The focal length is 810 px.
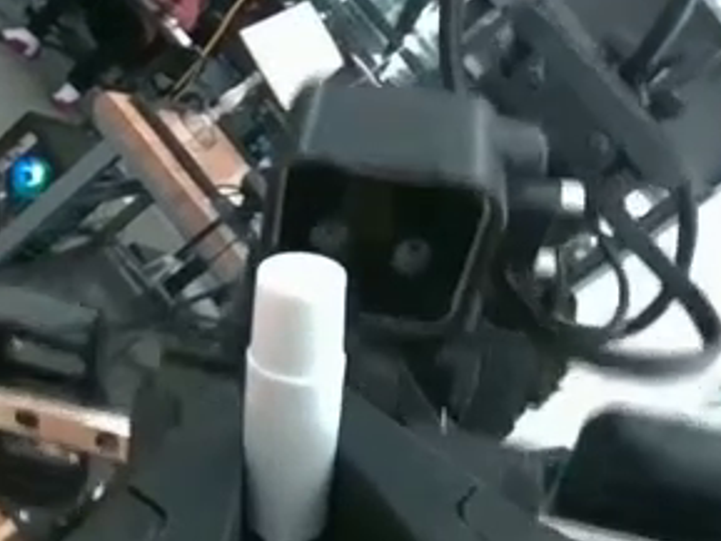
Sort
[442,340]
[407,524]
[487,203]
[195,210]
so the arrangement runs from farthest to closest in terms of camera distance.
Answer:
[195,210] → [442,340] → [487,203] → [407,524]

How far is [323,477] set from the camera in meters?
0.086

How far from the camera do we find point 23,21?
165.57 inches

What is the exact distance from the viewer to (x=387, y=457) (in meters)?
0.083

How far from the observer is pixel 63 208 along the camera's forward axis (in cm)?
187.4

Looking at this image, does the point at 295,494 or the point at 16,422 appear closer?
the point at 295,494

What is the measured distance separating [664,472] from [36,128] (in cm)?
248.9

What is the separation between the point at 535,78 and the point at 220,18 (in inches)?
160.19

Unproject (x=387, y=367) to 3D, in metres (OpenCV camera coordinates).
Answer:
(0.005, 0.022, 0.188)

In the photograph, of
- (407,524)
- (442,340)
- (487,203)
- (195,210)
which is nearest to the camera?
(407,524)

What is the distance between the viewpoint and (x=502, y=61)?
0.793 ft

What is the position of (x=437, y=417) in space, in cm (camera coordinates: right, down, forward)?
(1.6, 3.3, 18.7)

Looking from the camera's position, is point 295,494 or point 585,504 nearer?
point 295,494

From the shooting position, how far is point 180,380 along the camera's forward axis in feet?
0.565

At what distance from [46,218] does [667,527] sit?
189.6 cm

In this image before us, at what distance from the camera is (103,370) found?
0.192m

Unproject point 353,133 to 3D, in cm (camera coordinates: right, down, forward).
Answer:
(-0.2, -3.0, 17.9)

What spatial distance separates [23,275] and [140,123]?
669mm

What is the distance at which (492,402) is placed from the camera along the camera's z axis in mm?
202

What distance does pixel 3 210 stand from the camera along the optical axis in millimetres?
2291

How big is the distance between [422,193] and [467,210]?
1.0 centimetres

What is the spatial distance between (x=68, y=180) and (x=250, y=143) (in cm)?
67.8

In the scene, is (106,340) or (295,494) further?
(106,340)
